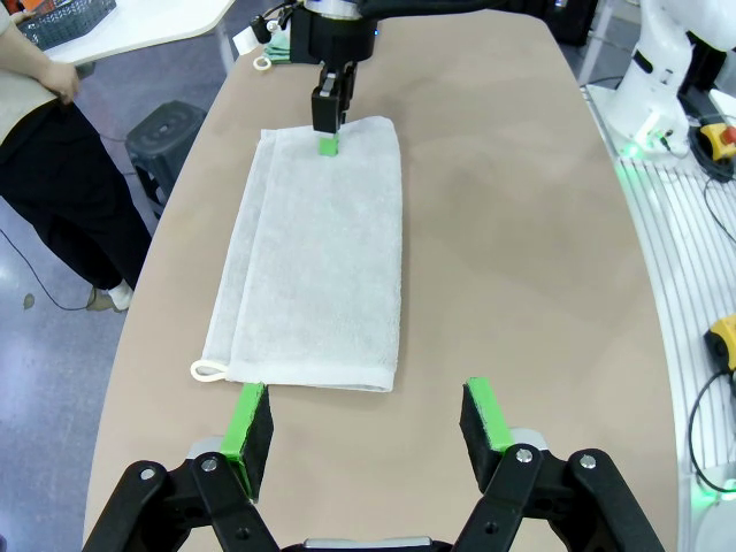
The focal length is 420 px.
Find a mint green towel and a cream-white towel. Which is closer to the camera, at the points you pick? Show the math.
Mint green towel: at (276, 48), depth ≈ 62.6 cm
Cream-white towel: at (317, 260), depth ≈ 43.3 cm
Comparison: 43.3 < 62.6
Answer: cream-white towel
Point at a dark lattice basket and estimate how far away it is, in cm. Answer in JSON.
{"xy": [70, 21], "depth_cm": 77.9}
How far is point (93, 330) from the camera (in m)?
1.322
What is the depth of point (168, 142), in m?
1.152
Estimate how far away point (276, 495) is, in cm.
32.3
